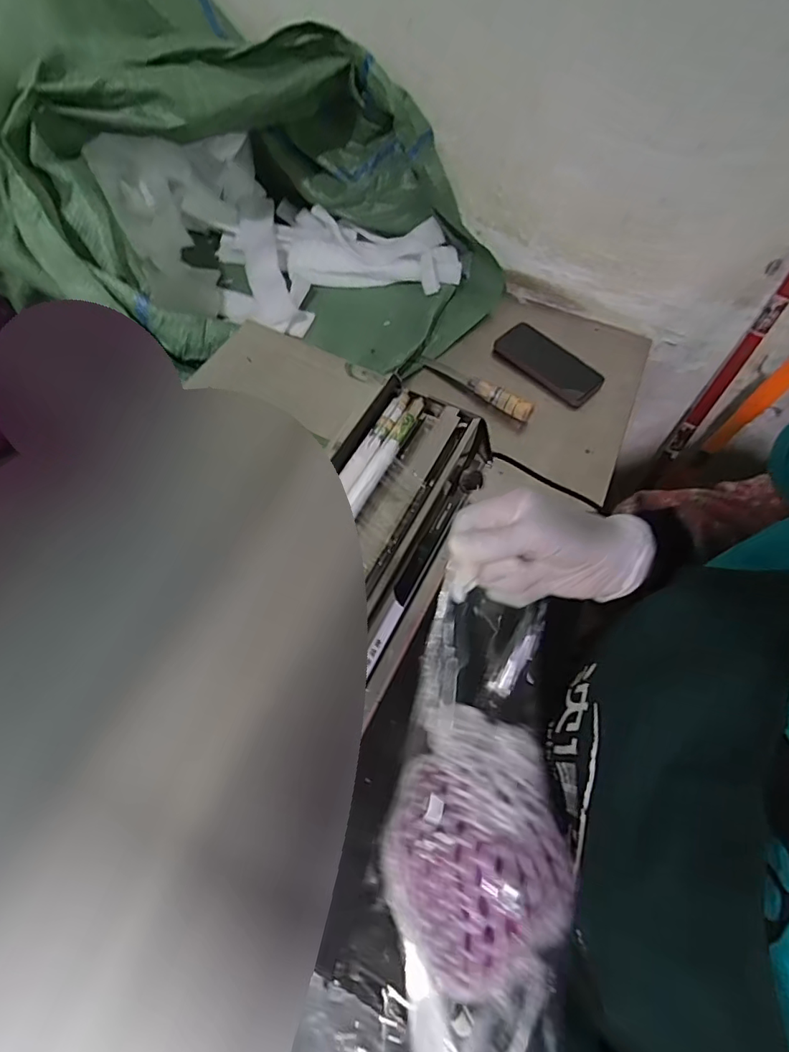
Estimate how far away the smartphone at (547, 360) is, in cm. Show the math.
Edge pixels: (503, 333), (593, 396)
Physical size parallel to the image plane ≈ 16.2 cm
Size in the image = sqrt((593 - 503)^2 + (396 - 333)^2) = 110 px
Focal length ≈ 520 px
Depth = focal length * physical size / size in the image = 520 * 16.2 / 110 = 76.6 cm
